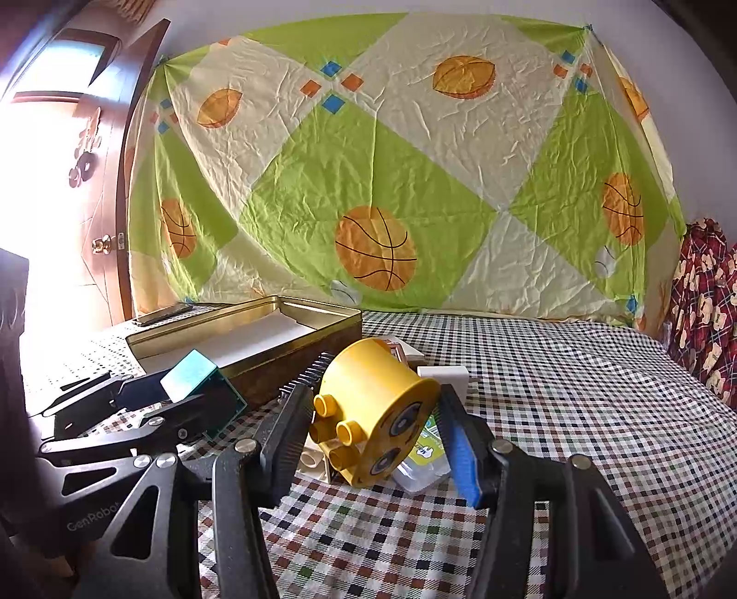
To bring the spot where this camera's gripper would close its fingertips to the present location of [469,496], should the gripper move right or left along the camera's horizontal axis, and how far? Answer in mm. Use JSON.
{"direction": "right", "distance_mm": 27}

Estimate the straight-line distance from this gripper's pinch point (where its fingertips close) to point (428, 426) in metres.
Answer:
0.081

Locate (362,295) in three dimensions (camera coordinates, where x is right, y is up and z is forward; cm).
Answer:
(-1.8, 4.3, 55.9)

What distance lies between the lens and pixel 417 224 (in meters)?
0.488

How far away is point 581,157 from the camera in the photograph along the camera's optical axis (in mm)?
384

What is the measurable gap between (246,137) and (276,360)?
0.523m

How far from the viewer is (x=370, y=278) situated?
1.750 ft

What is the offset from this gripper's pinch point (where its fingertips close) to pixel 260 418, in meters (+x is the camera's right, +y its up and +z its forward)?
(-0.101, -0.054, 0.099)

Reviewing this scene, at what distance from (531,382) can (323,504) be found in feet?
0.850

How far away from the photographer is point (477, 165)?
0.439 metres

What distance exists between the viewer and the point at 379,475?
4.38 inches

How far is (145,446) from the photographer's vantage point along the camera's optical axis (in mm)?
73

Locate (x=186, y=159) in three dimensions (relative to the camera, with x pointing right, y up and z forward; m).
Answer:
(-0.479, 0.408, 0.529)

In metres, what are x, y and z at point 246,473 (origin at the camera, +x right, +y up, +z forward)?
(-0.035, -0.044, 0.065)

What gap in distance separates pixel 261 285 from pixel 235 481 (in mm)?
594

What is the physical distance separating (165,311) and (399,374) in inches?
27.31

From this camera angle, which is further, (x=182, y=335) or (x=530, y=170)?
(x=530, y=170)

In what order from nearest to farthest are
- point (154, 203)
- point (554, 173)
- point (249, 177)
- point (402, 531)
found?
point (402, 531) < point (554, 173) < point (249, 177) < point (154, 203)

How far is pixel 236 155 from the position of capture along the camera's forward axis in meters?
0.499

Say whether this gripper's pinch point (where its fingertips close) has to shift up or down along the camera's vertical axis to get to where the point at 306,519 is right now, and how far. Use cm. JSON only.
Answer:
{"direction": "down", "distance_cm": 8.2}

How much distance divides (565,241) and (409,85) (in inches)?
16.94

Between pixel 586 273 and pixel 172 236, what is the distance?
37.63 inches

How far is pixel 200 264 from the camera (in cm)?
59.6

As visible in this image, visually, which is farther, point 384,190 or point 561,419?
point 384,190

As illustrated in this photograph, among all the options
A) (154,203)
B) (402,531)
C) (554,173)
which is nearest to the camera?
(402,531)

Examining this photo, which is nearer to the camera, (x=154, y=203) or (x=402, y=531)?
(x=402, y=531)

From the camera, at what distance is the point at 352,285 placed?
1.803 ft
